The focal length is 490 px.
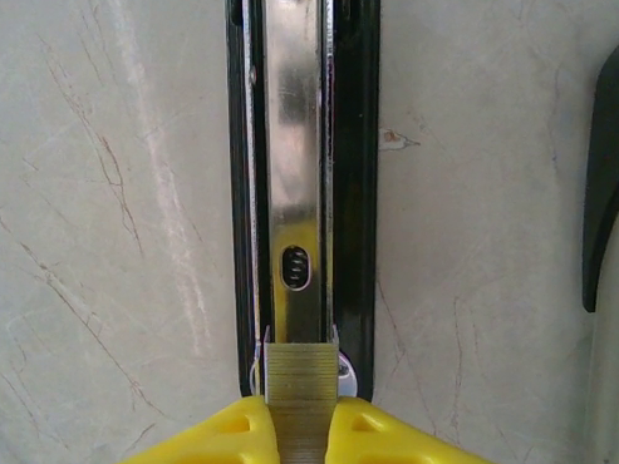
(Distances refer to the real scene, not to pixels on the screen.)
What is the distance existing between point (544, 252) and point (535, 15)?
2.13 inches

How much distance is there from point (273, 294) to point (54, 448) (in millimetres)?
118

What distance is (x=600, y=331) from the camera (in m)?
0.115

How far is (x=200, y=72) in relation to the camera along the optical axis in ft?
0.388

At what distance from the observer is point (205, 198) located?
127 mm

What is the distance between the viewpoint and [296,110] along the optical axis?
8.7 cm

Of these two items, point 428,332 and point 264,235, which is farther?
point 428,332

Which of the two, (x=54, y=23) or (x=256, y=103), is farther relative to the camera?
(x=54, y=23)

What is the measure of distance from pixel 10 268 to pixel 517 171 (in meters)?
0.140

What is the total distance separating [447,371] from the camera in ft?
0.439

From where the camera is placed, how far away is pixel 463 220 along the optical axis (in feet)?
0.399

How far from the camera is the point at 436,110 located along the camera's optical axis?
115 mm

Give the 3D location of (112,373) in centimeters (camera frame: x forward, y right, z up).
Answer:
(14.7, -6.0, -4.3)

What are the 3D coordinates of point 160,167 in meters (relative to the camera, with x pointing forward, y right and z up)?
(0.126, -0.038, 0.017)

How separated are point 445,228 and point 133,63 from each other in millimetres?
86

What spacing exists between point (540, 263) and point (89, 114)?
0.119 m

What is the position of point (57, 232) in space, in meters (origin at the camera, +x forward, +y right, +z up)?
(0.135, -0.070, 0.000)

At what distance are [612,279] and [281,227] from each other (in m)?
0.074

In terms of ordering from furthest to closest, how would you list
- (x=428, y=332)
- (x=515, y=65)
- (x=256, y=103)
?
(x=428, y=332) > (x=515, y=65) > (x=256, y=103)

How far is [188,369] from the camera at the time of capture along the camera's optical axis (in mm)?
143

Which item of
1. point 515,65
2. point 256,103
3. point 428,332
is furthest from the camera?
point 428,332

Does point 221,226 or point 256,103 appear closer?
point 256,103

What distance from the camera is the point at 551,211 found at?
0.389 feet
